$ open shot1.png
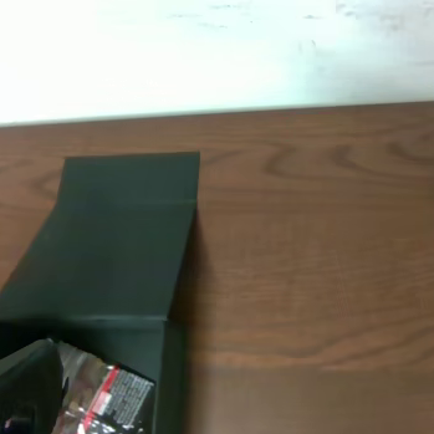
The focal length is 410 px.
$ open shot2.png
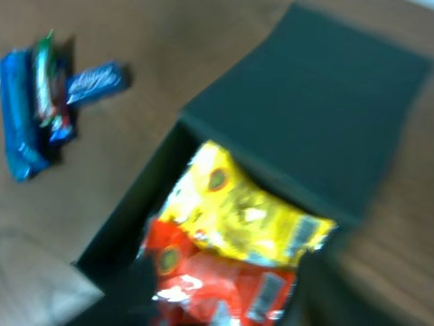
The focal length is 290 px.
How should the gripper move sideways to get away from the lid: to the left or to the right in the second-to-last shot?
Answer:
right
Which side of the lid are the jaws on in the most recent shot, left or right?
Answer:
left
